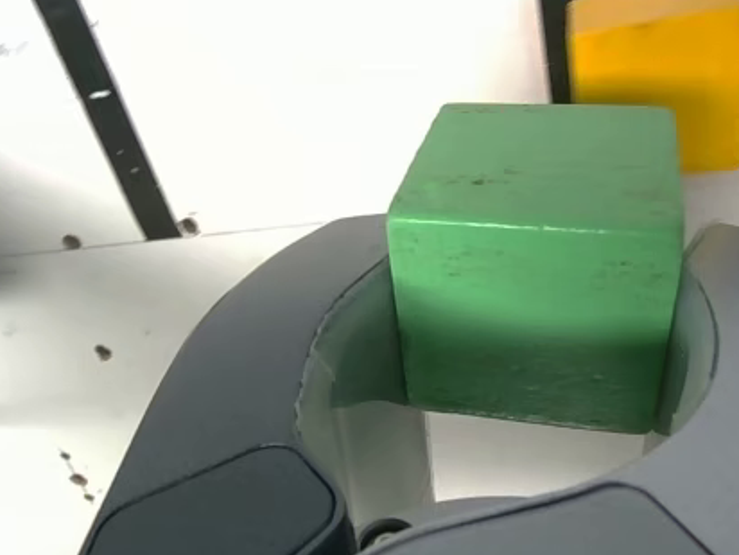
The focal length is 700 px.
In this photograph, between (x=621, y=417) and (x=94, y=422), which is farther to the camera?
(x=94, y=422)

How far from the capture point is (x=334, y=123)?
0.277m

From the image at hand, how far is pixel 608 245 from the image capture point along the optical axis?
0.091 m

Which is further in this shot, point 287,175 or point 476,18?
point 287,175

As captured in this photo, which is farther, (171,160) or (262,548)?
(171,160)

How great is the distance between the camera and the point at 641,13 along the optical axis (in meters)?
0.166

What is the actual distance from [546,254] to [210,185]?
0.234m

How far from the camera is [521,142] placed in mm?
112

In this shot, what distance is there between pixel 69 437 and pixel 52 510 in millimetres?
82

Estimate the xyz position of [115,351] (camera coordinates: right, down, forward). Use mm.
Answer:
(-132, 39, 374)

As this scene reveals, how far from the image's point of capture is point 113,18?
0.275 meters

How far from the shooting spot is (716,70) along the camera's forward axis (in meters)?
0.162

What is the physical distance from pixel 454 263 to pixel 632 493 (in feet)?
0.149

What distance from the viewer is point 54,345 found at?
383mm

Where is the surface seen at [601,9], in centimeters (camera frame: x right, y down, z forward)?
(6.0, -6.9, 17.7)

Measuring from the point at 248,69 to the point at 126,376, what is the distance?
0.631ft

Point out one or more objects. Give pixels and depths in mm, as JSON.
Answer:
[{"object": "yellow cube", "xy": [662, 72], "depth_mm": 165}, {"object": "green cube", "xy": [539, 259], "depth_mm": 95}]

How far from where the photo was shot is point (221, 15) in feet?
0.868
